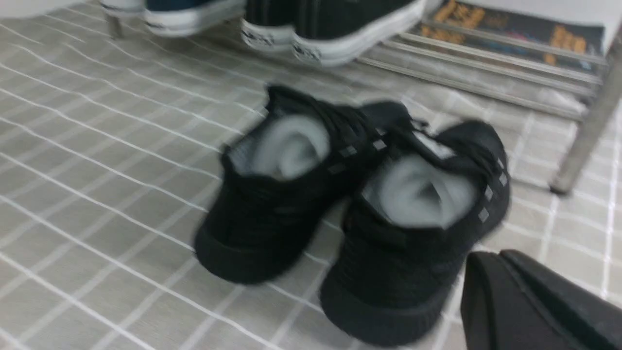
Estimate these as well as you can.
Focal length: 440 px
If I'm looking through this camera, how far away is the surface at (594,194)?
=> 43.0 centimeters
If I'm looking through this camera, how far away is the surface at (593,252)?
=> 36.9 centimeters
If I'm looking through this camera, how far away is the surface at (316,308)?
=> 31.8 centimeters
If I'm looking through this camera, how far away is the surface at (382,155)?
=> 33.6 centimeters
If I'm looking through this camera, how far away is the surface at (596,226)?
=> 39.4 centimeters
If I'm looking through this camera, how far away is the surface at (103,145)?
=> 47.8 centimeters
